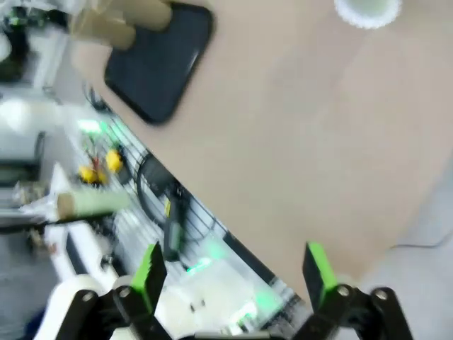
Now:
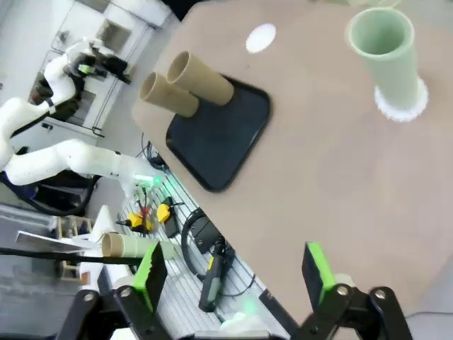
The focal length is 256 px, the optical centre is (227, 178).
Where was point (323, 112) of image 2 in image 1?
[275, 22]
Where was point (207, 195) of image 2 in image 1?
[150, 131]
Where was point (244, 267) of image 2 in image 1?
[203, 207]
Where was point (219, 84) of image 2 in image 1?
[154, 7]
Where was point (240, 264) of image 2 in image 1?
[198, 204]
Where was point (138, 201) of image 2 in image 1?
[87, 151]
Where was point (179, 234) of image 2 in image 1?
[132, 179]
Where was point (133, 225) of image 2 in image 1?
[85, 177]
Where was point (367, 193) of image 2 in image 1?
[333, 108]
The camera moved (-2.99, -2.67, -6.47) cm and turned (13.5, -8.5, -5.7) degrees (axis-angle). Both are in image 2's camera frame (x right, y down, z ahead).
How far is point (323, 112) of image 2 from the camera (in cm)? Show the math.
Same point in image 1: (275, 22)
Lens distortion: too large to triangulate
Depth ≈ 44.6 cm
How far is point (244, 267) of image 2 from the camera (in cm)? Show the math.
Same point in image 1: (203, 207)
Lens distortion: small
With the camera's turn undone = (203, 207) rotated by (-13.5, 8.5, 5.7) degrees = (235, 270)
Parallax in x = 235 − 244 = -9 px, too small to triangulate
Depth ≈ 66.8 cm
